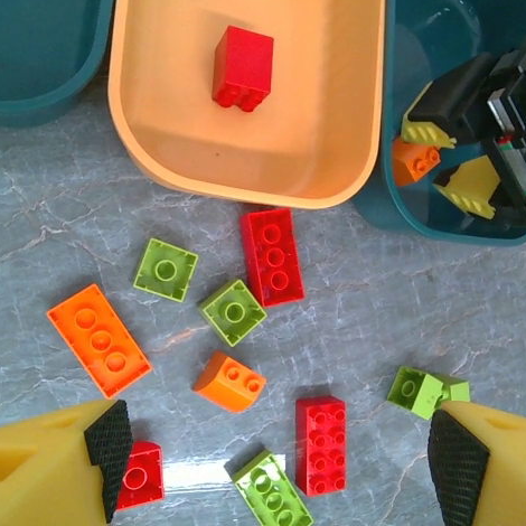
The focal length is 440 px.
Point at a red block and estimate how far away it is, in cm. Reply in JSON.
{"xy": [243, 50], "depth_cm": 28.1}
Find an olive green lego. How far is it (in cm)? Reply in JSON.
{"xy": [166, 268], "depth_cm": 27.5}
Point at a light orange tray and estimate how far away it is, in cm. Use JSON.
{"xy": [303, 151], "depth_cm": 33.1}
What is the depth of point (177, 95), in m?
0.295
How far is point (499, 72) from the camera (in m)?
0.232
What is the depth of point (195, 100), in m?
0.300
